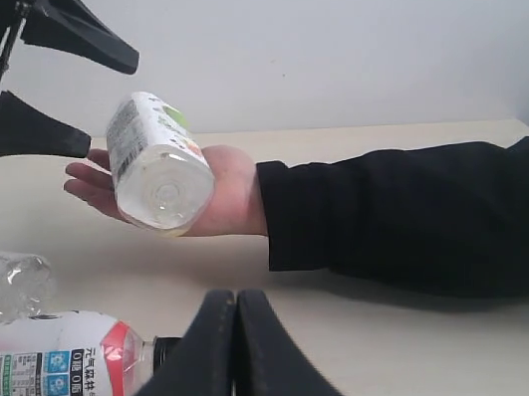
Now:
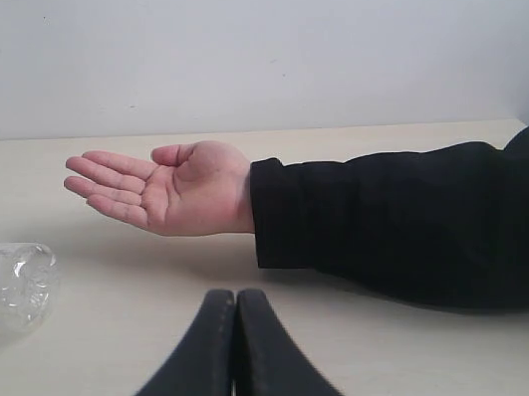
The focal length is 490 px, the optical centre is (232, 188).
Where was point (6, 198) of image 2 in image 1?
[5, 198]
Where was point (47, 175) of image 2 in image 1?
[46, 175]
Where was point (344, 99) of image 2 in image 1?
[345, 99]
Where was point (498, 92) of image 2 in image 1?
[500, 92]
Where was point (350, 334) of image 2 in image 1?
[353, 337]
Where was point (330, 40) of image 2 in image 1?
[331, 40]
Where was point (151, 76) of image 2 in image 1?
[152, 75]
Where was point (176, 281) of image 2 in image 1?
[177, 282]
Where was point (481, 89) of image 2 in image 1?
[483, 89]
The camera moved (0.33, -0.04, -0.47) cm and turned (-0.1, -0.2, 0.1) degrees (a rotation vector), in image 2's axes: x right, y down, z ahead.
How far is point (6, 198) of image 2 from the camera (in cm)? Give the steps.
Same point in image 1: (5, 198)
Lens distortion: small
Without the rotation = (5, 198) rotated by (0.1, 0.2, -0.1) degrees = (7, 198)
Parallax in x = 7 - 6 = 1 px, too small to triangulate
Depth by eye ~ 55.9 cm
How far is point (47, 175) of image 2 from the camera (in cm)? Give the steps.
Same point in image 1: (46, 175)
Lens distortion: small
Without the rotation = (46, 175) rotated by (0.1, 0.2, -0.1) degrees = (48, 174)
Parallax in x = 48 - 47 = 1 px, too small to triangulate
Depth by eye ~ 60.4 cm
